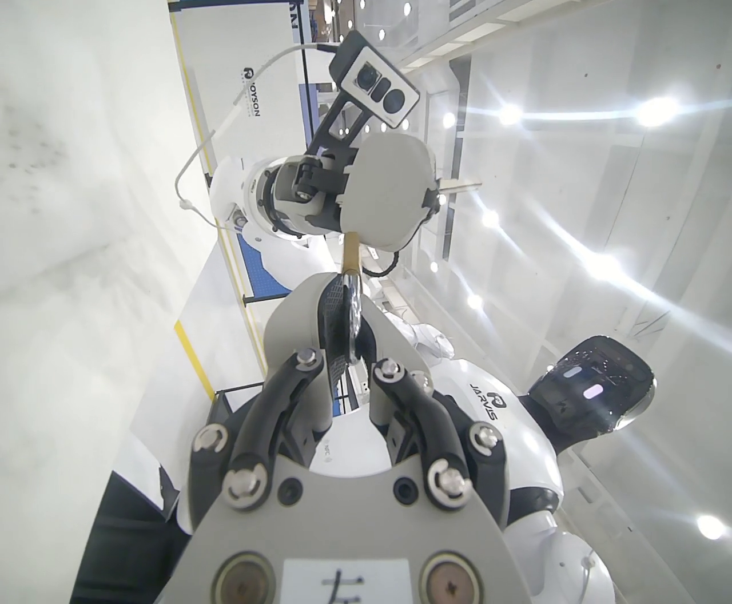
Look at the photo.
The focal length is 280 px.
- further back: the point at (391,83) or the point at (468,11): The point at (468,11).
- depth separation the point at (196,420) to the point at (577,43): 0.93 m.
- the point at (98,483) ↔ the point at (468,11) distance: 5.40 m.
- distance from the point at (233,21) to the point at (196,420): 3.31 m.
